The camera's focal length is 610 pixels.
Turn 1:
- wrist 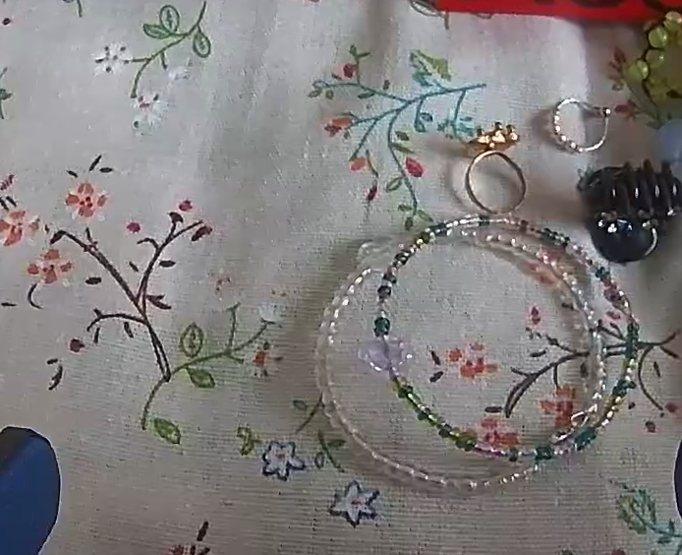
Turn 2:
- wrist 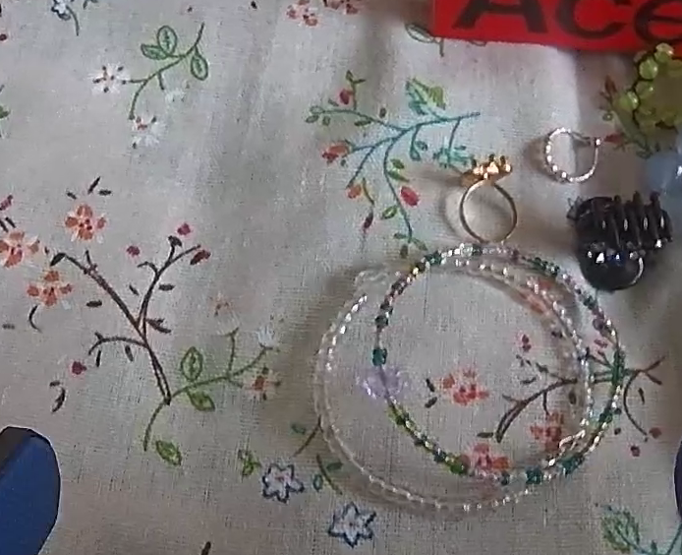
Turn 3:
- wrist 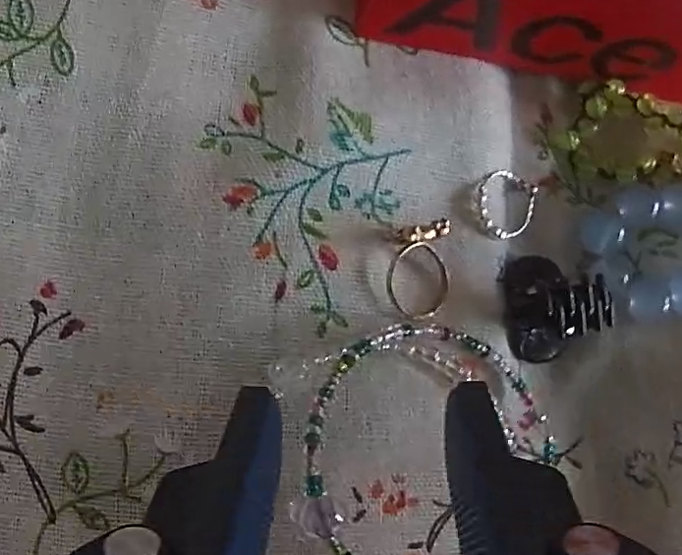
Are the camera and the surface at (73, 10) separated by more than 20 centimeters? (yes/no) no
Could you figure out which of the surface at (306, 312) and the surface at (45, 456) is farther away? surface at (306, 312)
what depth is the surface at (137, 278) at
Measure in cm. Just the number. 14.2
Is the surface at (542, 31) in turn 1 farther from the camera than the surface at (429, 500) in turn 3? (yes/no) yes
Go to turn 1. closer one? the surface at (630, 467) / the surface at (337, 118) surface at (630, 467)
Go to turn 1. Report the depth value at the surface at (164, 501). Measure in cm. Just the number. 14.8
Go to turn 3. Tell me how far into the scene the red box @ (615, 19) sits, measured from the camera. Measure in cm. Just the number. 14.9
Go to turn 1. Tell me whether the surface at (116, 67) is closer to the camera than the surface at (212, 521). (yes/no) no
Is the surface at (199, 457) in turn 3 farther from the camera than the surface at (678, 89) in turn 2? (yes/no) no
